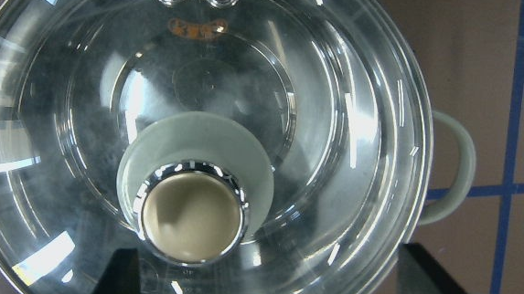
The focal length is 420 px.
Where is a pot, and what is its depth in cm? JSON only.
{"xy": [191, 93], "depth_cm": 29.4}
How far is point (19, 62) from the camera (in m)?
0.21
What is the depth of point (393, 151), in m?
0.23
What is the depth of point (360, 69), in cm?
23.2
